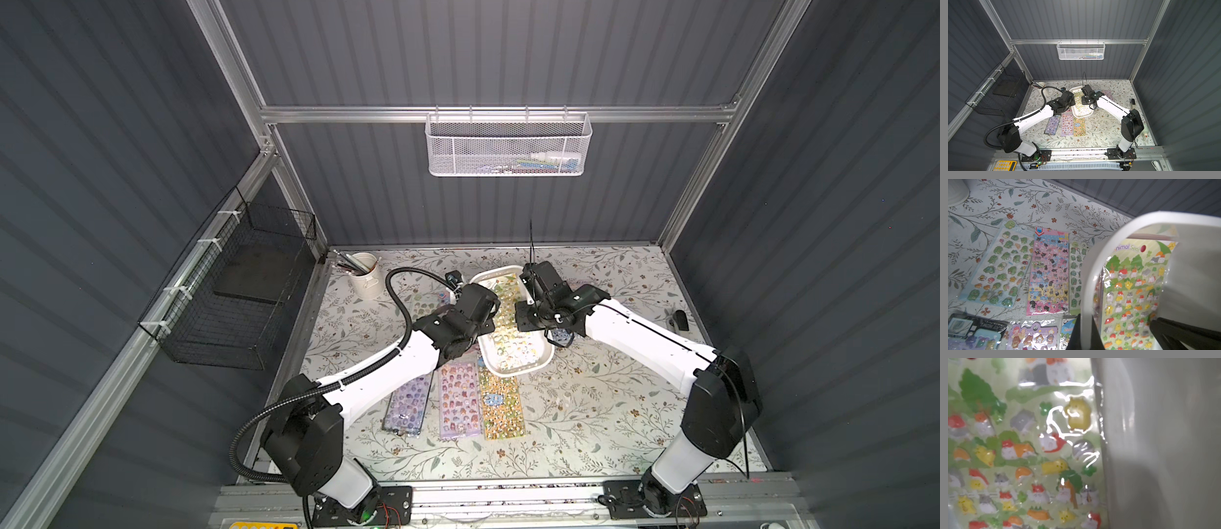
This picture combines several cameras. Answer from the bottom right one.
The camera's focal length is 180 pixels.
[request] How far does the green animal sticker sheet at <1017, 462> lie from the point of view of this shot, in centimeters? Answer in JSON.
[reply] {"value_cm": 7.7}
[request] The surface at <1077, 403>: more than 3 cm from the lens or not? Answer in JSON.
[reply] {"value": true}
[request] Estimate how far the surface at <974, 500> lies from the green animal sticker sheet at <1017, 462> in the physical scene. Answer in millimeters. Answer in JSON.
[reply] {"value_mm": 36}
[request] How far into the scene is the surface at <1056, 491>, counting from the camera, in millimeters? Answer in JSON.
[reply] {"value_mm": 77}
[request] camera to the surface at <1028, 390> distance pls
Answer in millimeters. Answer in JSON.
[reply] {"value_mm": 68}
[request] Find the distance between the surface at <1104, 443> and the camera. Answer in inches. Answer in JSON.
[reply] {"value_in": 2.7}
